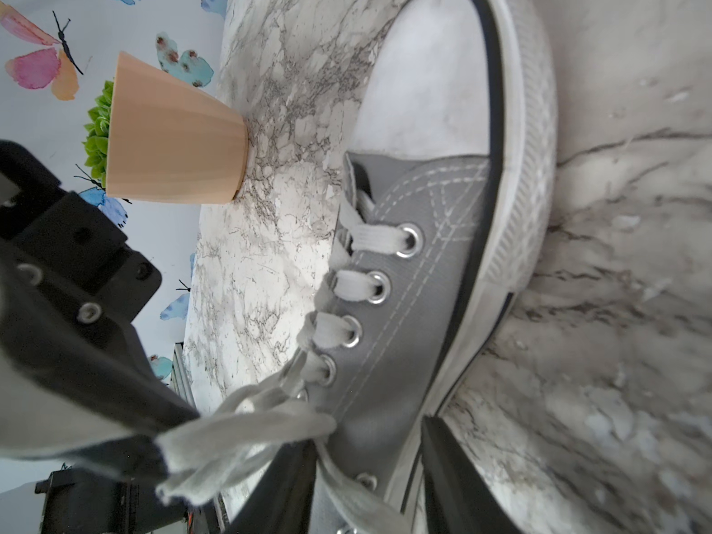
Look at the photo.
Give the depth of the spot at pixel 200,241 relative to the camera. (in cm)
About 53.8cm.
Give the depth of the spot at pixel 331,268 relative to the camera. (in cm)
About 11.1cm.
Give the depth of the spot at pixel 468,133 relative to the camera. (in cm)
About 8.1cm.
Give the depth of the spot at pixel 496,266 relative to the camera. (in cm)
About 8.7cm.
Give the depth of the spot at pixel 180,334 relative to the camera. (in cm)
About 66.1cm.
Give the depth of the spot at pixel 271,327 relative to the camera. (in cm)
About 26.8cm.
